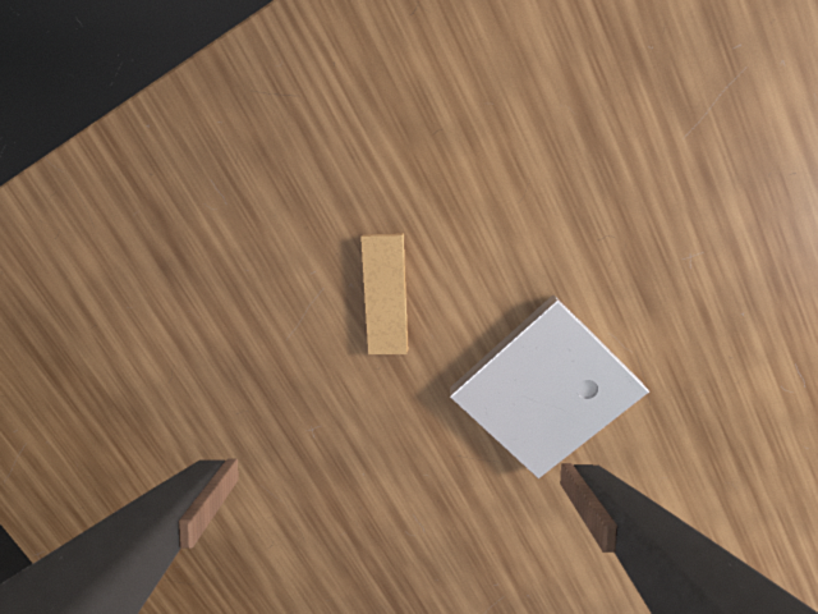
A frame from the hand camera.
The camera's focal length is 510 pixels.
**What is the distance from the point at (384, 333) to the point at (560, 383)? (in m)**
0.107 meters.

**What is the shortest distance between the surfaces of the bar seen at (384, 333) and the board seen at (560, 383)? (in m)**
0.036 meters.

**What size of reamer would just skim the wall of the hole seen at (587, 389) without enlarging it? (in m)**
0.012 meters.

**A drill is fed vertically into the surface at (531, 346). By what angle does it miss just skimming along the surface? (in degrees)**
90°.

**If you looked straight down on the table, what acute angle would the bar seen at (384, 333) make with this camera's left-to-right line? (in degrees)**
88°.

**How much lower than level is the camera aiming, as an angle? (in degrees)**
73°.

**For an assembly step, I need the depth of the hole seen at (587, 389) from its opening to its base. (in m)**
0.003 meters.

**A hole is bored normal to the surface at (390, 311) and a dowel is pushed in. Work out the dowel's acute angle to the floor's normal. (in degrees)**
0°.

